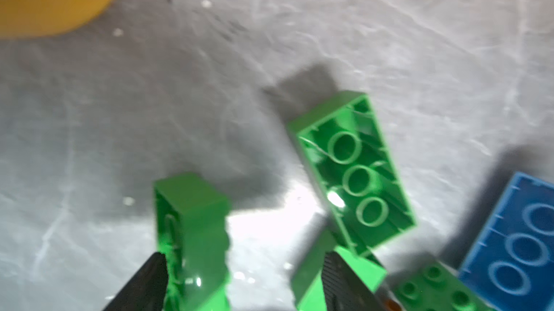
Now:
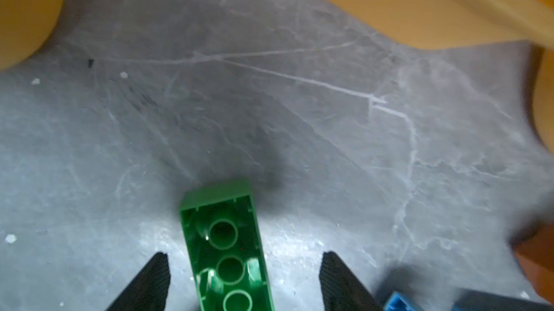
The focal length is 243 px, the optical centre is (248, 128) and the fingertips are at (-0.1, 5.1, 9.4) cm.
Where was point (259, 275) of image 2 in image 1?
[387, 176]
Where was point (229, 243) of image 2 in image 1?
[352, 154]
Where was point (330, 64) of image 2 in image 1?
out of view
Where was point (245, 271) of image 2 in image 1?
[373, 177]
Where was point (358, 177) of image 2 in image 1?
[464, 63]
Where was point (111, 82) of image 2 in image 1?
[195, 15]
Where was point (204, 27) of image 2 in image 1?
out of view
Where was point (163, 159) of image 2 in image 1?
[261, 88]
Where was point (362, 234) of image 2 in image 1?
[473, 124]
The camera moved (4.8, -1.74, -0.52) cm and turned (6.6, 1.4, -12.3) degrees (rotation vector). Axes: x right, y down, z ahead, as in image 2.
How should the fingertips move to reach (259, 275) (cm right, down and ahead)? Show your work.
In image 1: (387, 176)
Lens distortion: small
Without the rotation = (387, 176) rotated by (-6.6, -1.4, 12.3) degrees = (368, 234)
Disparity in x = 368 − 259 = 109 px
Pixels from centre = 368 − 248 = 120 px
Depth = (focal length × move right − pixels from centre × move ahead) ÷ disparity = (243 × 4.8 − 120 × (-0.52)) ÷ 109 = (1166.4 − (-62.4)) ÷ 109 = 1228.8 ÷ 109 = 11.3 cm
Right of the camera ≈ 0.5 cm
Down from the camera ≈ 6.4 cm
Offset = (right, down, depth) − fingertips = (0.5, 6.4, 11.3) − (-0.1, 5.1, 9.4) = (0.6, 1.3, 1.9) cm
Between the fingers? no
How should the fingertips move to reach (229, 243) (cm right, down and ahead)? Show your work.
In image 1: (352, 154)
Lens distortion: small
Without the rotation = (352, 154) rotated by (-6.6, -1.4, 12.3) degrees = (336, 204)
Disparity in x = 336 − 229 = 107 px
Pixels from centre = 336 − 248 = 88 px
Depth = (focal length × move right − pixels from centre × move ahead) ÷ disparity = (243 × 4.8 − 88 × (-0.52)) ÷ 107 = (1166.4 − (-45.76)) ÷ 107 = 1212.16 ÷ 107 = 11.3 cm
Right of the camera ≈ -0.9 cm
Down from the camera ≈ 5.0 cm
Offset = (right, down, depth) − fingertips = (-0.9, 5.0, 11.3) − (-0.1, 5.1, 9.4) = (-0.8, -0.1, 1.9) cm
Between the fingers? no
